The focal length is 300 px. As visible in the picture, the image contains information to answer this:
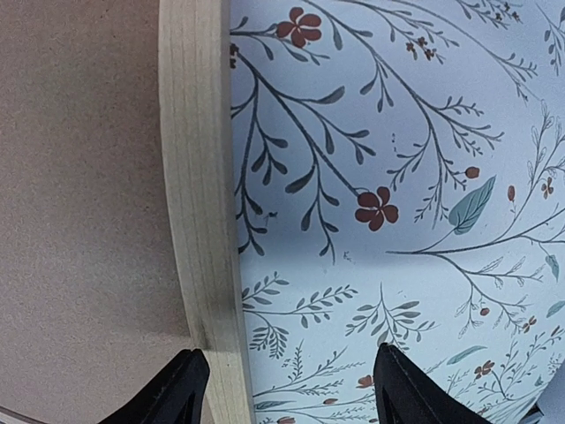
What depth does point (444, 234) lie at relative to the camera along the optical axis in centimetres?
12.4

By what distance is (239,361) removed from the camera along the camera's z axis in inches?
4.24

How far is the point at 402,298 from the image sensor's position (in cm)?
13.2

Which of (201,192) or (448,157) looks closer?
(201,192)

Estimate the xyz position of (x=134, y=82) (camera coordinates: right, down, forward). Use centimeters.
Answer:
(-4.8, -4.1, 8.3)

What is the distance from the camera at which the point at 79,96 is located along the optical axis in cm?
8.1

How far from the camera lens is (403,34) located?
0.097m

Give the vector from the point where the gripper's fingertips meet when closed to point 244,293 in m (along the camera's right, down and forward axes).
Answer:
(-0.018, -0.017, 0.031)

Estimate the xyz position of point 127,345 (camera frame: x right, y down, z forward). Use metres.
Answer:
(-0.070, 0.060, 0.112)

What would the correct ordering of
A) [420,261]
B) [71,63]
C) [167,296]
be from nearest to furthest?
[71,63]
[167,296]
[420,261]

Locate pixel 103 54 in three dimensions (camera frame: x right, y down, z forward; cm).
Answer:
(-6.0, -5.2, 7.8)

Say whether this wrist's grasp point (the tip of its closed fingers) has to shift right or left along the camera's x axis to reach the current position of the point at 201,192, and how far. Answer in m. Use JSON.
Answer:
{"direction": "left", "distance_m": 0.026}

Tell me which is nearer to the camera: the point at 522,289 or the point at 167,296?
the point at 167,296

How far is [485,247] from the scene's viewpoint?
0.129 metres

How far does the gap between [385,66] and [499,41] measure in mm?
65

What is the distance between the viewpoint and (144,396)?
6.2 cm

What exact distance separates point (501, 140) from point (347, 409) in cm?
17.3

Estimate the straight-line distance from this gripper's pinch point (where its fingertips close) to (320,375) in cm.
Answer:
6.4

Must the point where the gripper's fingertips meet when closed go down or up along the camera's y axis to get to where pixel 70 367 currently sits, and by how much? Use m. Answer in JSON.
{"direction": "down", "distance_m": 0.030}

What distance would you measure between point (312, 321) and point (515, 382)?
0.711 feet

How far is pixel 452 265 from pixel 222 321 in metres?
0.108

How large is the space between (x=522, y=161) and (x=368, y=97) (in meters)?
0.090

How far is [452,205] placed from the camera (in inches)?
4.72

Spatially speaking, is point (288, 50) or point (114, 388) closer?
point (288, 50)

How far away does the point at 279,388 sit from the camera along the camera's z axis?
0.144 metres

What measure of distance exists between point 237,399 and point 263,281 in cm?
5.7

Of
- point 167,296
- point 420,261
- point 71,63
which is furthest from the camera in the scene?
point 420,261
